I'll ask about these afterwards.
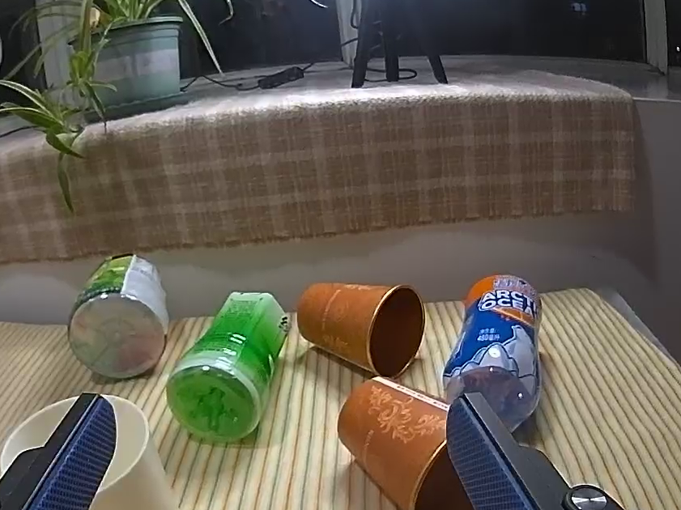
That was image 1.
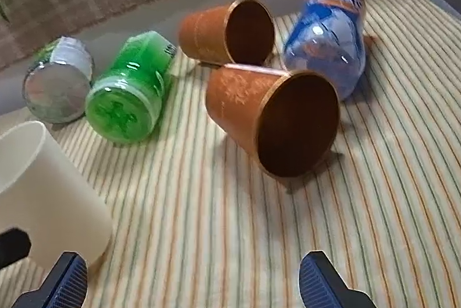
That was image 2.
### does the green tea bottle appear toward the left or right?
Left.

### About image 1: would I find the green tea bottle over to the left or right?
Left.

